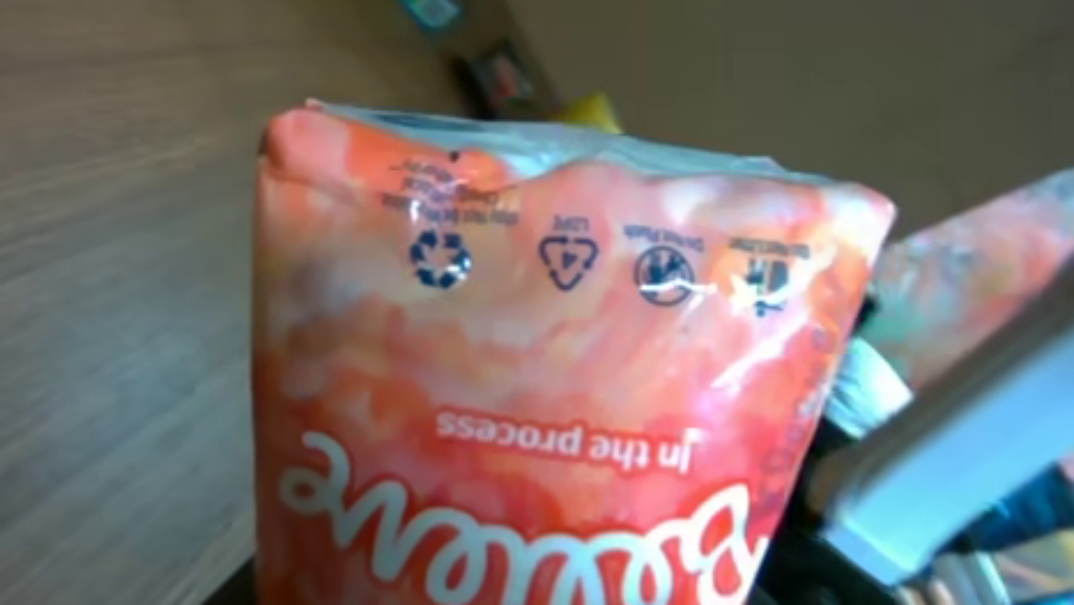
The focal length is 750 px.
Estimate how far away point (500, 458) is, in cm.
6.6
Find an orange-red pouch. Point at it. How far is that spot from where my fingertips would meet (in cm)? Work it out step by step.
Where the fingertips would meet: at (483, 555), depth ≈ 9.5 cm
Orange-red pouch: at (557, 406), depth ≈ 6.5 cm
Forward = object depth - fingertip depth = 6.5 - 9.5 = -3.0 cm
Right of the fingertips ≈ 0.7 cm
Down from the fingertips ≈ -2.4 cm
Total distance = √(forward² + right² + down²) = √((-3.0)² + 0.7² + (-2.4)²) = 3.9 cm
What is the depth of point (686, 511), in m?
0.068
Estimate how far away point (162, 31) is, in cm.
34.4
